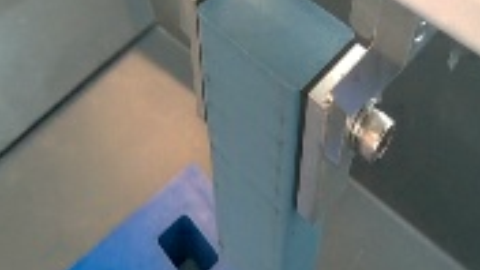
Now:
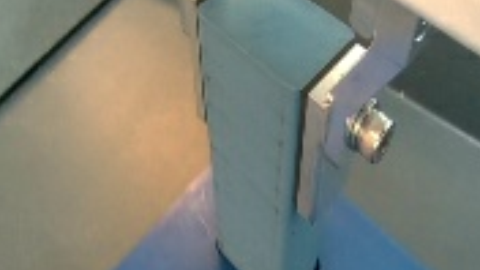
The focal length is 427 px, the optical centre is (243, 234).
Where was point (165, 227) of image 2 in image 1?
[127, 225]
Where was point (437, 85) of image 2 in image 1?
hidden
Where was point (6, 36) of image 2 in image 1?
[40, 83]
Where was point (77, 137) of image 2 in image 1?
[83, 159]
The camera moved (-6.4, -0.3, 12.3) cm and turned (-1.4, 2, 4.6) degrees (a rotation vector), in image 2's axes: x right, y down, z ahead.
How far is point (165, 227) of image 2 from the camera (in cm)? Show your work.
Same point in image 1: (127, 225)
Lens distortion: small
With the camera's turn undone = (127, 225) rotated by (1.4, -2, -4.6) degrees = (110, 224)
Disparity in x = 110 - 165 = -55 px
Pixels from centre = 110 - 243 = -133 px
Depth = (focal length × move right - pixels from centre × move ahead) / disparity = (427 × (-6.4) - (-133) × 12.3) / (-55) = (-2732.8 - (-1635.9)) / (-55) = -1096.9 / (-55) = 19.9 cm
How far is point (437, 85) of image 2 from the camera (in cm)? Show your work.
Same point in image 1: hidden, so can't triangulate
Depth ≈ 29.3 cm
